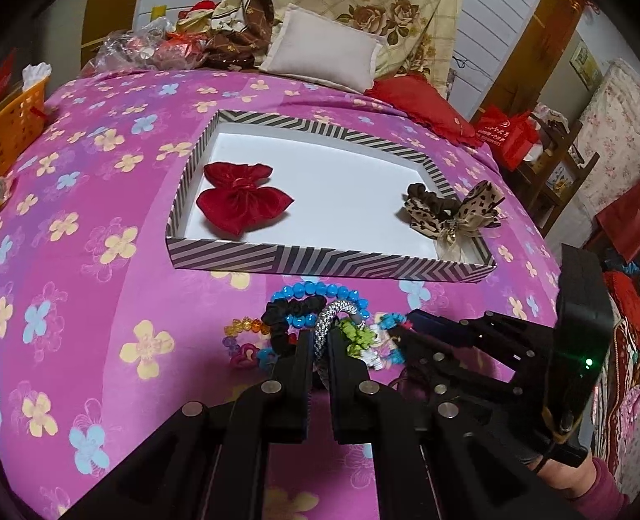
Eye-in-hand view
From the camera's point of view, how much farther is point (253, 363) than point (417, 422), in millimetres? about 90 millimeters
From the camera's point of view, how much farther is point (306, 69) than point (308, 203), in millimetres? about 431 millimeters
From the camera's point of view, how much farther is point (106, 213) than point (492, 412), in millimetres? about 81 millimeters
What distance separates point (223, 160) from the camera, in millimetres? about 262 millimeters
